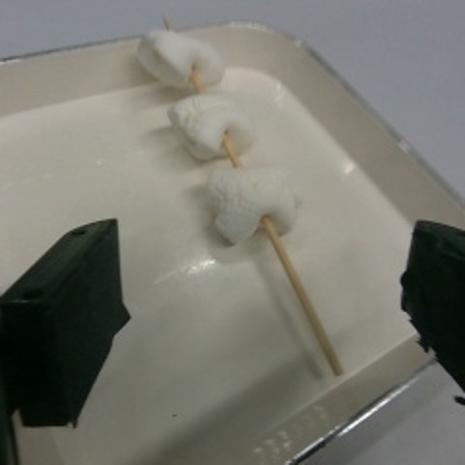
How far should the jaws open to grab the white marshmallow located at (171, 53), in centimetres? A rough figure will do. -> Around 2 centimetres across.
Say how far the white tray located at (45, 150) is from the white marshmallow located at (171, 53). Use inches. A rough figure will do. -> Best guess: 2 inches.
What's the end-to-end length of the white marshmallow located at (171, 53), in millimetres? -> It measures roughly 33 millimetres.
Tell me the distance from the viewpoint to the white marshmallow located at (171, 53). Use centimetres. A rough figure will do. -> The camera is 16 centimetres from the white marshmallow located at (171, 53).
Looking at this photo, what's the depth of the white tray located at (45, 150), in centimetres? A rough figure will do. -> Roughly 15 centimetres.
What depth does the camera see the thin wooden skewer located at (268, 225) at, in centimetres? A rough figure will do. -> Approximately 13 centimetres.
